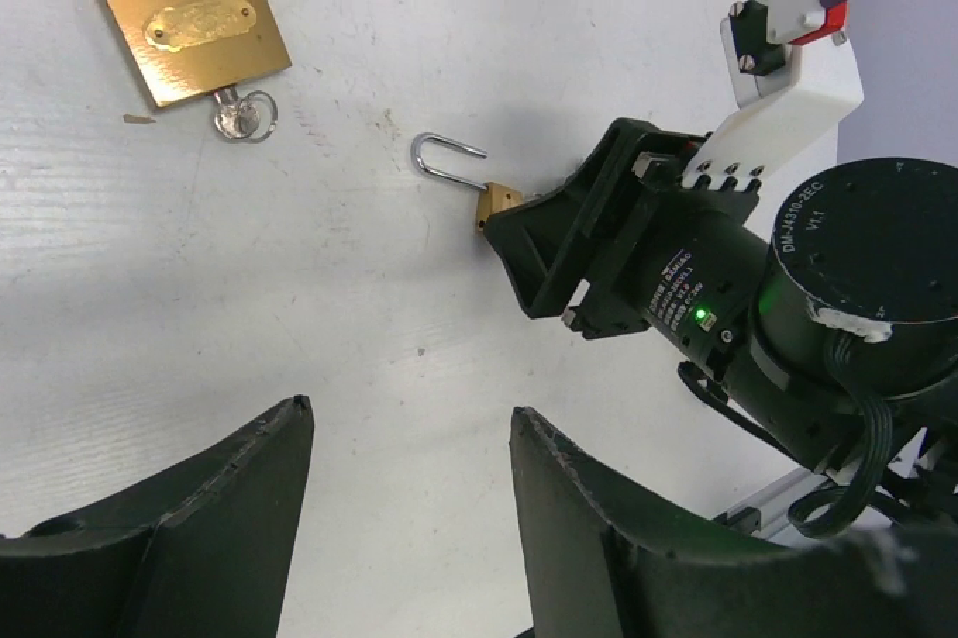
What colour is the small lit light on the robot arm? The small lit light is green.
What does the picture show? A black robot gripper holds a small unlocked padlock over a white surface, with a larger brass padlock with a key at the top left and another gripper's fingers in the foreground.
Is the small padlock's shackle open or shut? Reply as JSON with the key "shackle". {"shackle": "open"}
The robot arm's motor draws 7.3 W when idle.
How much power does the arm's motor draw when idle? The arm's motor draws 7.3 W when idle.
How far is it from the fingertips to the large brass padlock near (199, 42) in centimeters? 19.7 centimeters
